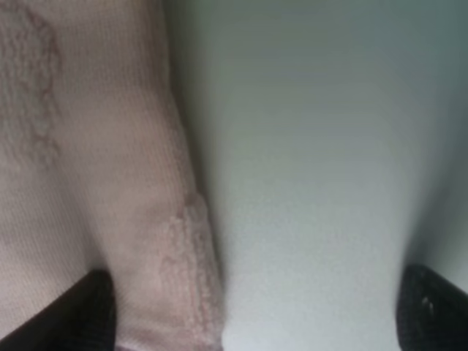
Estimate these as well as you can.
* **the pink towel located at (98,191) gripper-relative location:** Left by 4 centimetres, then up by 3 centimetres, then back by 0 centimetres.
